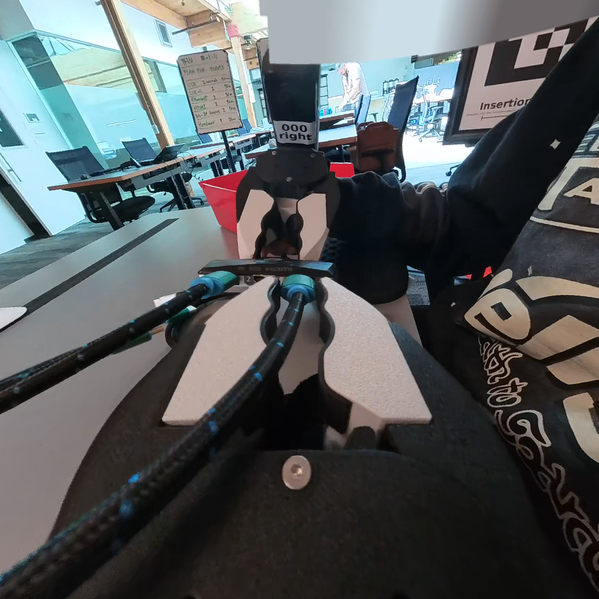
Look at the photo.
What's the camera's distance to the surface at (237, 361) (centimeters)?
7.9 cm

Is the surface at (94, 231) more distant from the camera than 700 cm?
no

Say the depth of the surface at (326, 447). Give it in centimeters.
16.8 cm

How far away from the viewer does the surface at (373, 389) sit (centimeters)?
7.0 cm

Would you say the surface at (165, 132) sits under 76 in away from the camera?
no

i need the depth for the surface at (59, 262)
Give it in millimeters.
590 mm

